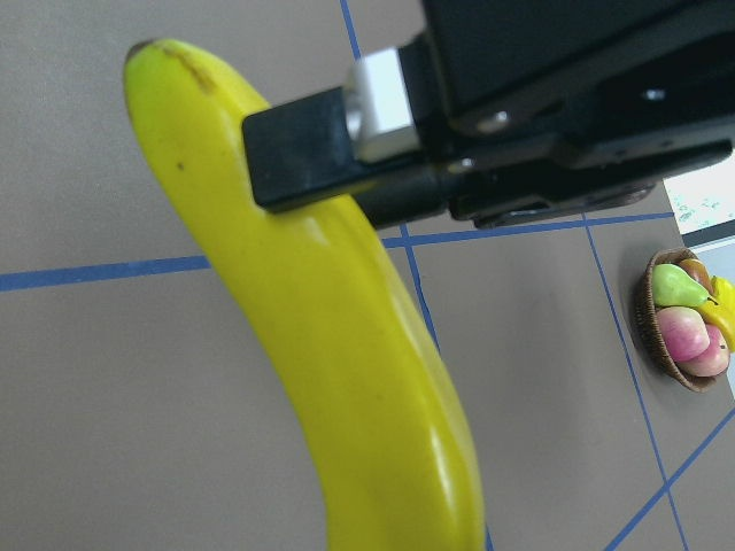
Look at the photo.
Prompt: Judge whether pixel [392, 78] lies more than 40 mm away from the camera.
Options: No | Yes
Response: Yes

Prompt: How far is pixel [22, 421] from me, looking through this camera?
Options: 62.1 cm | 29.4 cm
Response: 29.4 cm

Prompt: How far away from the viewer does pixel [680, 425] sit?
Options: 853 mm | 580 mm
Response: 853 mm

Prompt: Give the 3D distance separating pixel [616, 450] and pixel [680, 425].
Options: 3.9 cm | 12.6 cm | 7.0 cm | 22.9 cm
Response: 22.9 cm

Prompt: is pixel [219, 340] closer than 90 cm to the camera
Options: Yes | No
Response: Yes

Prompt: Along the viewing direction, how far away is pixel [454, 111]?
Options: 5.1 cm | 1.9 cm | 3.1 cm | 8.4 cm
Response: 8.4 cm

